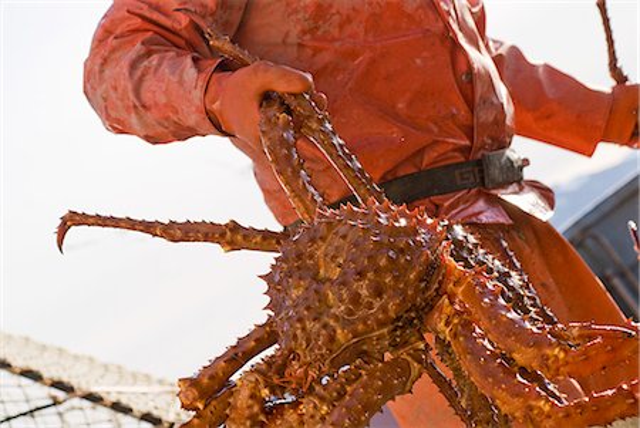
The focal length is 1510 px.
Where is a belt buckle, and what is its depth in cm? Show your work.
Location: (502, 168)
Edge pixels: (484, 175), (528, 159)
Apparent size = √((528 − 484)² + (175 − 159)²) = 47 px
True size ≈ 7.2 cm
Depth = focal length × true size / apparent size = 1510 × 7.2 / 47 = 231.3 cm
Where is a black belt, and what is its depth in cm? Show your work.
Location: (454, 178)
Edge pixels: (330, 205), (528, 162)
Apparent size = √((528 − 330)² + (205 − 162)²) = 203 px
True size ≈ 30.6 cm
Depth = focal length × true size / apparent size = 1510 × 30.6 / 203 = 227.6 cm
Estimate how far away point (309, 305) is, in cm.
164.3
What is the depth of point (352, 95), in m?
2.275
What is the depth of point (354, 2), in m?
2.284
